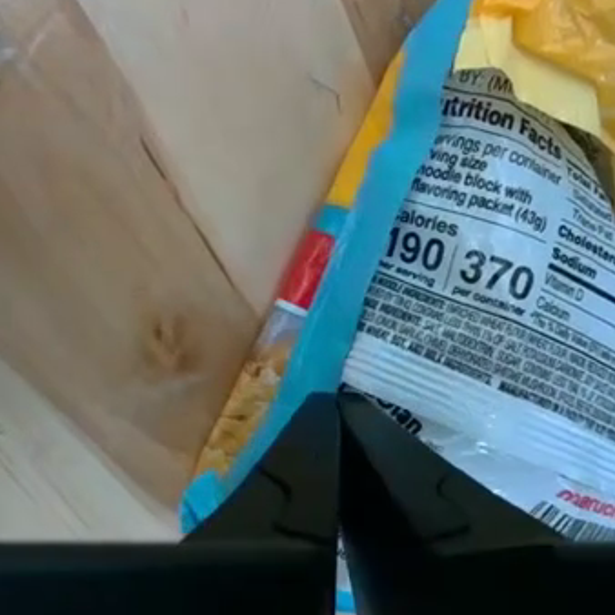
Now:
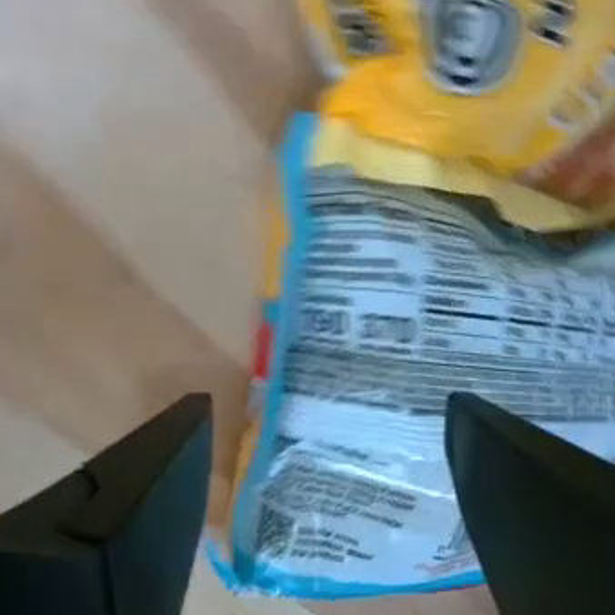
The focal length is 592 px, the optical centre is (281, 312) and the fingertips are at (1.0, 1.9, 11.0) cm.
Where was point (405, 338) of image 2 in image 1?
[518, 293]
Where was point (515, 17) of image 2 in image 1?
out of view
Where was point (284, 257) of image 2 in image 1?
[377, 156]
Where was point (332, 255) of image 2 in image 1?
[452, 168]
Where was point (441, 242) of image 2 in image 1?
[582, 194]
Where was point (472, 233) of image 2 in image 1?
[607, 204]
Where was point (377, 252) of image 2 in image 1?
[512, 178]
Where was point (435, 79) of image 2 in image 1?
out of view
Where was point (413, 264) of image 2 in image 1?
[550, 207]
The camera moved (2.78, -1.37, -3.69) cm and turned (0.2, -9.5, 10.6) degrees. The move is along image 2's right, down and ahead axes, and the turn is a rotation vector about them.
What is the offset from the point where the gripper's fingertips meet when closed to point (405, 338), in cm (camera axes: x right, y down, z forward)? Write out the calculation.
In image 1: (518, 293)
Lens distortion: small
With the camera's turn undone = (518, 293) rotated by (-0.2, 9.5, -10.6) degrees = (632, 237)
Disparity in x = 632 − 405 = 227 px
Pixels from centre = 632 − 281 = 351 px
Depth = (focal length × move right − pixels from centre × move ahead) / disparity = (592 × 2.78 − 351 × (-3.69)) / 227 = (1645.76 − (-1295.19)) / 227 = 2940.95 / 227 = 13.0 cm
Right of the camera = (x − centre x) × depth / focal length = (405 − 281) × 13.0 / 592 = 2.7 cm
Down from the camera = (y − centre y) × depth / focal length = (338 − 312) × 13.0 / 592 = 0.6 cm
Offset = (right, down, depth) − fingertips = (2.7, 0.6, 13.0) − (1.0, 1.9, 11.0) = (1.7, -1.3, 2.0) cm
Would the fingertips close on that exact spot? no
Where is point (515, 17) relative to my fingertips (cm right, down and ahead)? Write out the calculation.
In image 1: out of view, so can't triangulate
Depth ≈ 11.7 cm
Right of the camera = (x − centre x) × depth / focal length = (515 − 281) × 11.7 / 592 = 4.6 cm
Down from the camera = (y − centre y) × depth / focal length = (17 − 312) × 11.7 / 592 = -5.8 cm
Offset = (right, down, depth) − fingertips = (4.6, -5.8, 11.7) − (1.0, 1.9, 11.0) = (3.6, -7.7, 0.7) cm
Would the fingertips close on that exact spot? no
